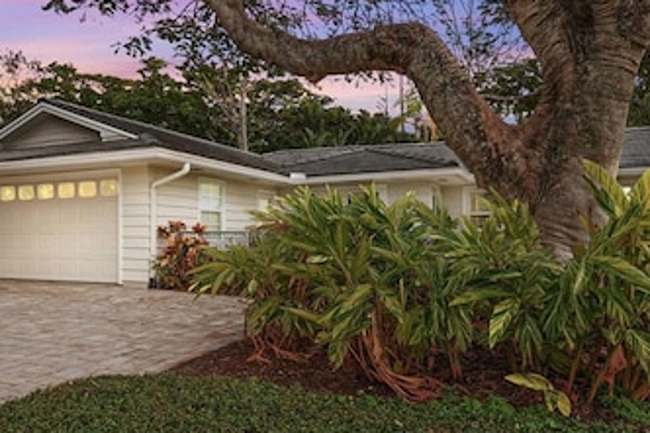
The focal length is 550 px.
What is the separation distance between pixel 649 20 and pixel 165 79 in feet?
71.9

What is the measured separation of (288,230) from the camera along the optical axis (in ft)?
13.5

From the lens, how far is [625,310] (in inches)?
111

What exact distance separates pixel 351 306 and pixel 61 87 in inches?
917

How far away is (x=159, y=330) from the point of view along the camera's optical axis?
5.87 meters

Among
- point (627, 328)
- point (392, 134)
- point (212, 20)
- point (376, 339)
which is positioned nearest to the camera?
point (627, 328)

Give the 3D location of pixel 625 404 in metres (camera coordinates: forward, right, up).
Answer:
(3.07, 1.51, -0.97)

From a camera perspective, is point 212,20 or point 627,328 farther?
point 212,20

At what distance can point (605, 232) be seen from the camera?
120 inches

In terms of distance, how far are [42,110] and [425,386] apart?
418 inches

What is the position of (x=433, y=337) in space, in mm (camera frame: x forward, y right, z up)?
(3243, 590, -691)

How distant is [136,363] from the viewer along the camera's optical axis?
175 inches

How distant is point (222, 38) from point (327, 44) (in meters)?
2.99

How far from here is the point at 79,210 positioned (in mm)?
10263

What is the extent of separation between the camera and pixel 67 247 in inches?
407

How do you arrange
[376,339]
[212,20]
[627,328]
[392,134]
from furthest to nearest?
[392,134] > [212,20] > [376,339] > [627,328]

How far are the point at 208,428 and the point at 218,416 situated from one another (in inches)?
6.6

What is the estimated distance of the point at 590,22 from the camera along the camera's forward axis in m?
3.98

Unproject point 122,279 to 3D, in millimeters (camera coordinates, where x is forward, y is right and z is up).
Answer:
(9819, -3788, -1164)

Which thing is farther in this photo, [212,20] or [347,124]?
[347,124]

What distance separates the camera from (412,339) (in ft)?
10.8

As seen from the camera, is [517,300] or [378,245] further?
[378,245]

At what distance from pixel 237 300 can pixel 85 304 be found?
222 cm
